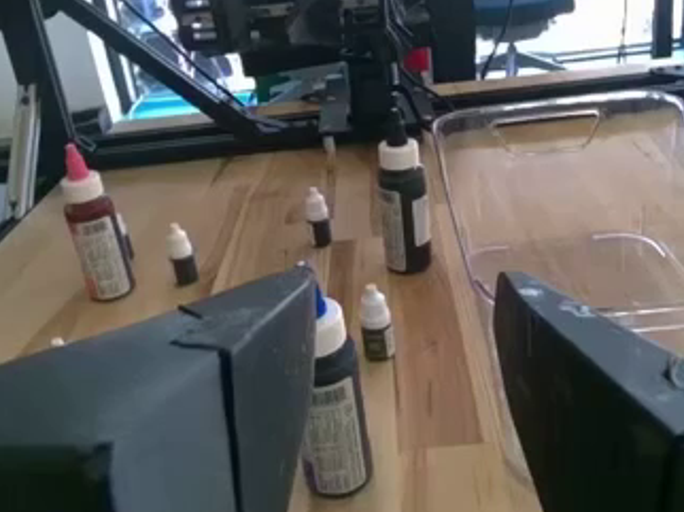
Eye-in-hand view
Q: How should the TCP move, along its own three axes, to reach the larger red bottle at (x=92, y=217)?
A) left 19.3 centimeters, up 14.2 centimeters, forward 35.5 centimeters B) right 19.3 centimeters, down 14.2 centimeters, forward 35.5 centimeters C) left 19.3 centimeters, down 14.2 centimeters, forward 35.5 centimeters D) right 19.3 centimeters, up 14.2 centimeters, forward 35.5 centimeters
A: C) left 19.3 centimeters, down 14.2 centimeters, forward 35.5 centimeters
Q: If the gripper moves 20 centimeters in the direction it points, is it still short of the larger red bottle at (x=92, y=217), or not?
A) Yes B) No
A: A) Yes
